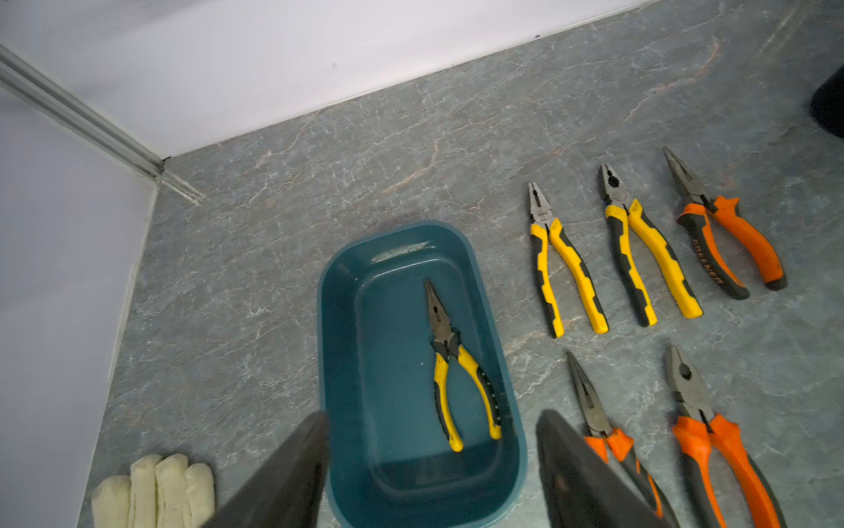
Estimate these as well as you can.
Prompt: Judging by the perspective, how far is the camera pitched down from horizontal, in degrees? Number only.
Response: 65

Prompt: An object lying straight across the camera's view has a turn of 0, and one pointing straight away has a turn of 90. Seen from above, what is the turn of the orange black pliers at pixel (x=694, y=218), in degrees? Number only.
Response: 79

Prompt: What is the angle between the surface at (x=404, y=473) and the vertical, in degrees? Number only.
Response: 84

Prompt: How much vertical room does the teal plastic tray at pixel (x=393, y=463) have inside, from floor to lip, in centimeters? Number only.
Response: 6.2

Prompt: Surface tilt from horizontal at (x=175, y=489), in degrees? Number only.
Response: 9

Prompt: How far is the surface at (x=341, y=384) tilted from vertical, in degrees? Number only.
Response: 6

